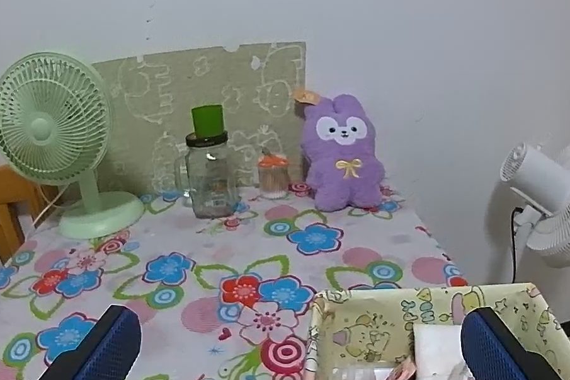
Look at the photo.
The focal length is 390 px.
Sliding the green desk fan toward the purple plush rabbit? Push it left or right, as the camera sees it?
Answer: Right.
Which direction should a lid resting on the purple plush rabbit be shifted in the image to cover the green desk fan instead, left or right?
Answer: Left.
